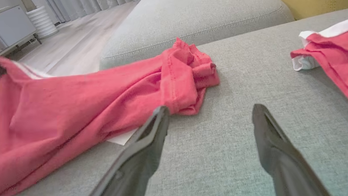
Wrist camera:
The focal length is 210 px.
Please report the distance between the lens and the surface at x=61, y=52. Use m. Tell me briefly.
2.167 m.
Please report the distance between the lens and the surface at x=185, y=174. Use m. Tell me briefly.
0.156 m.
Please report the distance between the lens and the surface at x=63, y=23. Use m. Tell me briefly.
3.674 m.
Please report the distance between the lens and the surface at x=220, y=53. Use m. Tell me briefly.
0.292 m.
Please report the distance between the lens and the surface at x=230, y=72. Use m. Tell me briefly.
0.240 m.
